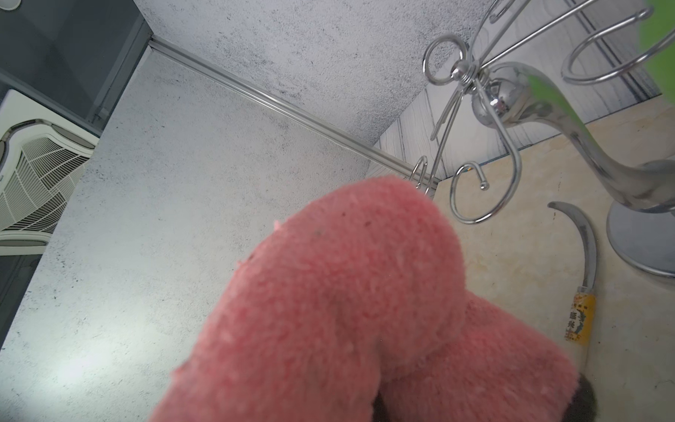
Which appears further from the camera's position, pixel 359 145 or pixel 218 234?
pixel 359 145

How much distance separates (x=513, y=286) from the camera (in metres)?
0.43

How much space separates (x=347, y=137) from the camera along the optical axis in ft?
2.56

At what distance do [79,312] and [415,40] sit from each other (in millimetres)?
941

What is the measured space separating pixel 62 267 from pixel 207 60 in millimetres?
614

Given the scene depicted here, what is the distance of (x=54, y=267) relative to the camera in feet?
2.00

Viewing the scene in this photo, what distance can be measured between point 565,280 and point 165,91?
963mm

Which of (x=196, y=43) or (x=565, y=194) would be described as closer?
(x=565, y=194)

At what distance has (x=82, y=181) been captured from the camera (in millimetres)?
641

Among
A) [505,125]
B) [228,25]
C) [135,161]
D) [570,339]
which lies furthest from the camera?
[135,161]

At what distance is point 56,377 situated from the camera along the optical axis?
592 millimetres

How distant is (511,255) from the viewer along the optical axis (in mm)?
457

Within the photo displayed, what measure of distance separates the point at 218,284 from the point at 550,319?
2.367 ft

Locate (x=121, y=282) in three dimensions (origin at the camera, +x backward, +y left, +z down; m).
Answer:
(-0.639, 0.551, 0.170)

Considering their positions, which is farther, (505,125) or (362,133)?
(362,133)

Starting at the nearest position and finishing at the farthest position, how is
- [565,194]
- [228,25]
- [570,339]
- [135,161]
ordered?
[570,339], [565,194], [228,25], [135,161]

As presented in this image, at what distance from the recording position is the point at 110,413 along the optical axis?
609 millimetres

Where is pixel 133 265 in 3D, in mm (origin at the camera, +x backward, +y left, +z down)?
(-648, 527, 133)

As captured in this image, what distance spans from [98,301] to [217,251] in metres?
0.29

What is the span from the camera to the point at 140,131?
2.237 feet

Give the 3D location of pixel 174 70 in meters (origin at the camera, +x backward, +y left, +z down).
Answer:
(-0.715, 0.452, -0.361)

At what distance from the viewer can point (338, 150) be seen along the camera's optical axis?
80.0 cm

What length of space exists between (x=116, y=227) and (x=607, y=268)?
3.204ft
